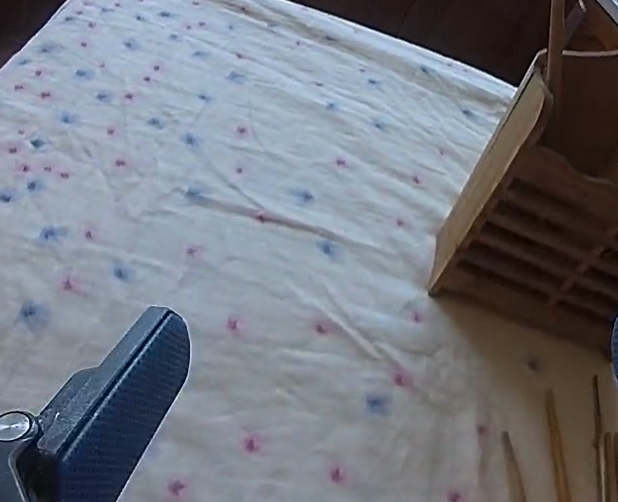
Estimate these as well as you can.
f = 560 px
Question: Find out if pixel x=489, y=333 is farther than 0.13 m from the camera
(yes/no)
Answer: Yes.

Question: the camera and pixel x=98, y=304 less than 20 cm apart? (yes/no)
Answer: No.

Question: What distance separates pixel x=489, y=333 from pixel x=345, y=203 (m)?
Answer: Best guess: 0.121 m.

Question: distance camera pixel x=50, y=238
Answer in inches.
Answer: Pixel x=50, y=238 sits about 10.5 in away.

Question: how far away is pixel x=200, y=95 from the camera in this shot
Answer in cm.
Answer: I'd estimate 38.6 cm.

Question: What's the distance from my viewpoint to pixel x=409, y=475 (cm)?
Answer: Looks like 24.6 cm.

